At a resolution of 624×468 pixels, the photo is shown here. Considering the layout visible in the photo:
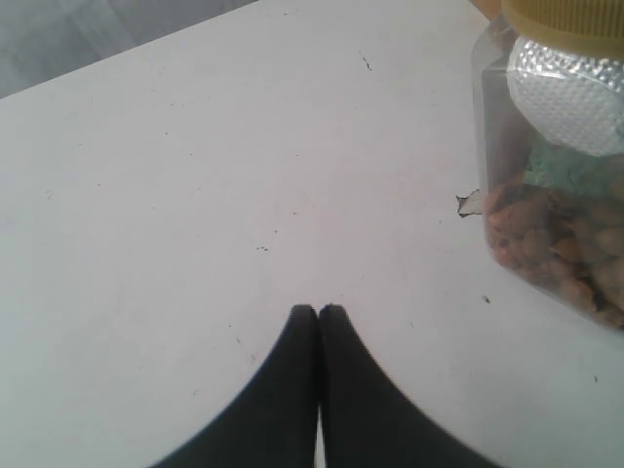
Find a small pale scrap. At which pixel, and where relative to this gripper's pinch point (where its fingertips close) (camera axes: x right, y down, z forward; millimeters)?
(473,204), offset (101, -37, 182)

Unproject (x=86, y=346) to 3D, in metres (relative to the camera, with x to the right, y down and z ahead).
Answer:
(-0.145, 0.087, 0.314)

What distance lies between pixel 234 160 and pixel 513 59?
27.3cm

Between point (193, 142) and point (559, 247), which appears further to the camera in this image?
point (193, 142)

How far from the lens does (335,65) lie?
18.51 inches

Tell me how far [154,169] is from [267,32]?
23.4cm

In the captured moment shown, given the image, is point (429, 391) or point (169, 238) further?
point (169, 238)

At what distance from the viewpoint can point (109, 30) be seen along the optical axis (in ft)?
2.368

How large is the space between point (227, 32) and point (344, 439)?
1.990 ft

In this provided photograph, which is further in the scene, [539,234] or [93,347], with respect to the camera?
[93,347]

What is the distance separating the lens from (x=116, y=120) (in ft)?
1.737

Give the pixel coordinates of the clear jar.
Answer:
[556, 195]

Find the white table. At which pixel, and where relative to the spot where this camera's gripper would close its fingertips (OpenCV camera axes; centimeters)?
[196, 195], offset (-9.5, -4.6, 27.4)

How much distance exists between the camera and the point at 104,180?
451mm

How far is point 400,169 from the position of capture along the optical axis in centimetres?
34.4

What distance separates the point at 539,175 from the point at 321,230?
5.99 inches

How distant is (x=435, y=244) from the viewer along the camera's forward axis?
0.289 metres

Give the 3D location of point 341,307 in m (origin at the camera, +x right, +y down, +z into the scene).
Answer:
(0.018, 0.055, 0.276)

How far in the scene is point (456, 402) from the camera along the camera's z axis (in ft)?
0.733

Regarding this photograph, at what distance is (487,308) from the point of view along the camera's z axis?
251mm
